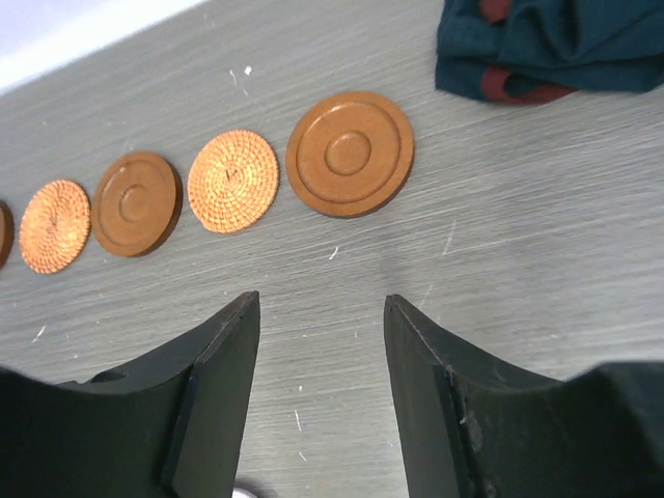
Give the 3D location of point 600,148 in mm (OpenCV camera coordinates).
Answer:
(192, -74, 283)

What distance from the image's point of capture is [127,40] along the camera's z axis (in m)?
0.471

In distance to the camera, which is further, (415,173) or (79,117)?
(79,117)

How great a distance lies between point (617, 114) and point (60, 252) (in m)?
0.526

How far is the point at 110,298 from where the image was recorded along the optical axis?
0.410 meters

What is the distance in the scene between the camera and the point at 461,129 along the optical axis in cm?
31.8

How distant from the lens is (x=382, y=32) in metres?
0.358

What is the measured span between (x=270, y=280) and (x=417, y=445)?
0.267 meters

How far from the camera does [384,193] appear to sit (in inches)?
12.58

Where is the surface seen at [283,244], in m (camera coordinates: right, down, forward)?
(-0.037, -0.008, 0.353)

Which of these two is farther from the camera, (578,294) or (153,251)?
(153,251)

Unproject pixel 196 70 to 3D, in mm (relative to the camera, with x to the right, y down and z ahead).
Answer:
(-136, -193, 425)

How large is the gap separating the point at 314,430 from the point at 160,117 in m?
0.347

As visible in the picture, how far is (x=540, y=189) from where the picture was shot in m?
0.291

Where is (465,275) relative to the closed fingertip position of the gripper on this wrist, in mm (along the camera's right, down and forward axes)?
(104, -2, 149)

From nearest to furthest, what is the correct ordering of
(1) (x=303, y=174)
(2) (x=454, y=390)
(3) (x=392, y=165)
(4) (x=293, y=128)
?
(2) (x=454, y=390) < (3) (x=392, y=165) < (1) (x=303, y=174) < (4) (x=293, y=128)

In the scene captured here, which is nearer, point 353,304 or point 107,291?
point 353,304

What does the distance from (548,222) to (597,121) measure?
0.263 feet

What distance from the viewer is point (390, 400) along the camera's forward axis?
0.300m

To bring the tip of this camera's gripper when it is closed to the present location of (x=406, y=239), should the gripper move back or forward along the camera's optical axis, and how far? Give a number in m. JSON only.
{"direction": "forward", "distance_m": 0.168}

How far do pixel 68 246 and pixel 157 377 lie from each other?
0.438 meters

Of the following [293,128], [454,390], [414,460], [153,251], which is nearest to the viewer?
[454,390]

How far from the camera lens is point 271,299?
1.143ft

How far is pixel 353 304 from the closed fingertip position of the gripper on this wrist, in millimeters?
177

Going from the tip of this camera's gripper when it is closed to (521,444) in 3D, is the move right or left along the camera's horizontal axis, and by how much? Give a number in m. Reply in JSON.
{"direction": "right", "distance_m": 0.027}

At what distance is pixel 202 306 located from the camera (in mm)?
370

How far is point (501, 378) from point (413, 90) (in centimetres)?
31.3
